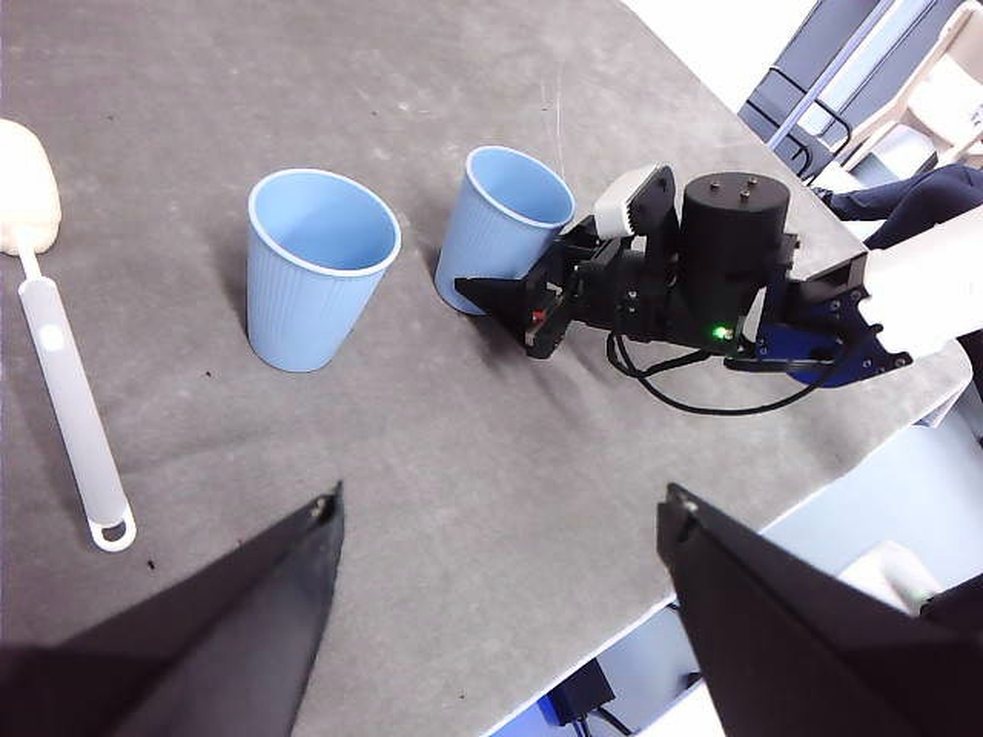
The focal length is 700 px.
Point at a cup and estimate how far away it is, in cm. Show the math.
Pixel: (323, 234)
Edge pixels: (324, 171), (324, 364)
Apparent size = 364 - 171 = 193 px
Physical size ≈ 11.8 cm
Distance from the camera = focal length * physical size / apparent size = 700 * 11.8 / 193 = 42.8 cm
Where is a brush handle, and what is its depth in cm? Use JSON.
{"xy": [94, 467], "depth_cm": 34.7}
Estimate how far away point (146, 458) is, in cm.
37.5
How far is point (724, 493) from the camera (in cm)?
53.9
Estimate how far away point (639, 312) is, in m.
0.43
